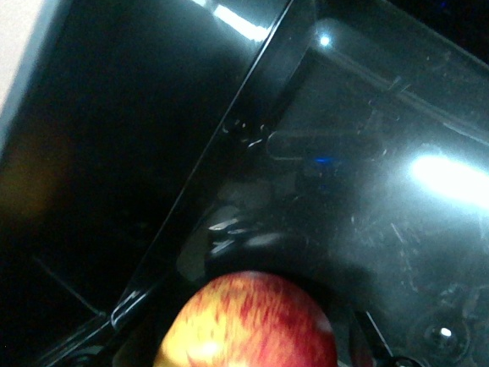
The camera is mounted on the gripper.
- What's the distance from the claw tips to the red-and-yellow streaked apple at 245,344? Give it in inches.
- 2.3 inches
